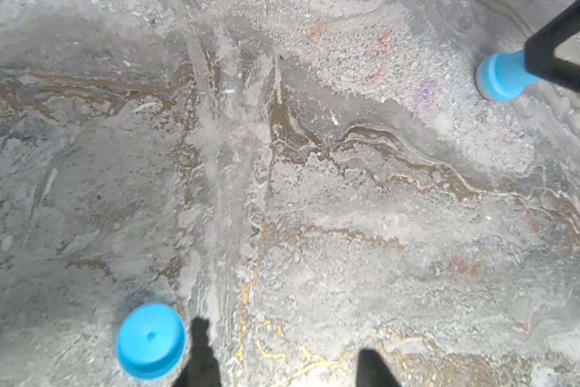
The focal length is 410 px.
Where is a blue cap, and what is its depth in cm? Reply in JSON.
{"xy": [151, 339], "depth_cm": 16.2}
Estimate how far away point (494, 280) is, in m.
0.219
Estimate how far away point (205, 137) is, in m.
0.187
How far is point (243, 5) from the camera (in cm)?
20.4
